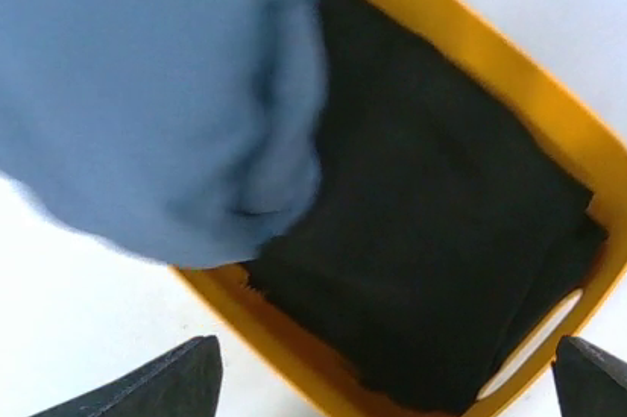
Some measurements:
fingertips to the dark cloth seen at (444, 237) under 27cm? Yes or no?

Yes.

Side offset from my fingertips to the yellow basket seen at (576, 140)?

It comes to 10.4cm to the right.

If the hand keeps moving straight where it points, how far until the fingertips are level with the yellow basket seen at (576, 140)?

The yellow basket seen at (576, 140): 18.2cm.

